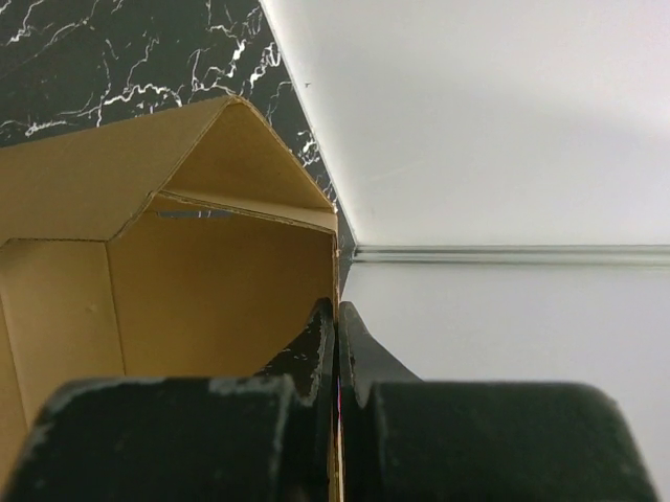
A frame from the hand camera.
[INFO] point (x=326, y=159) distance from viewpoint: 25.3 inches
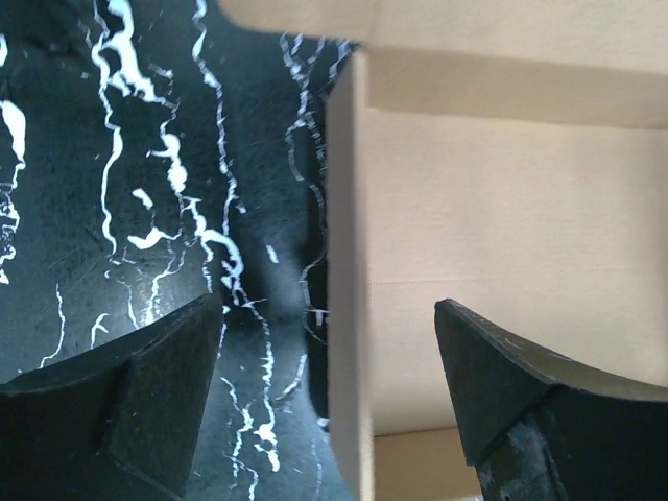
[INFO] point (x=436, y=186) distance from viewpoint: 9.0 inches
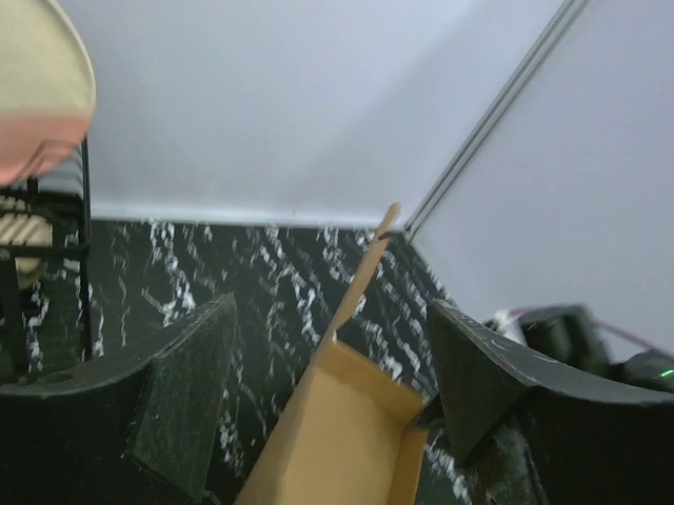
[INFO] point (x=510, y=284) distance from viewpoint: 34.9 inches
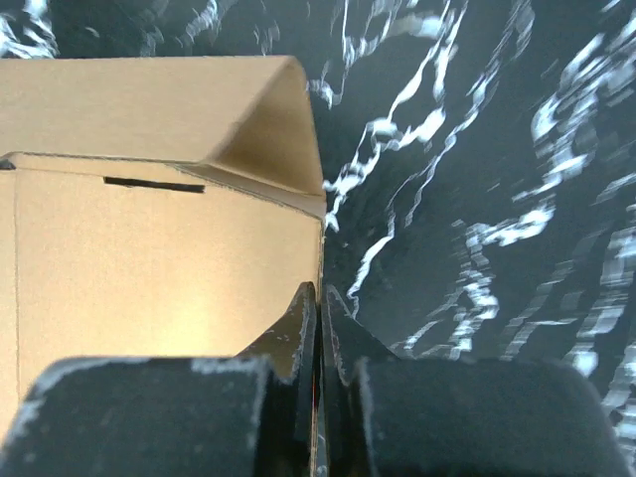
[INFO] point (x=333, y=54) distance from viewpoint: 9.7 inches
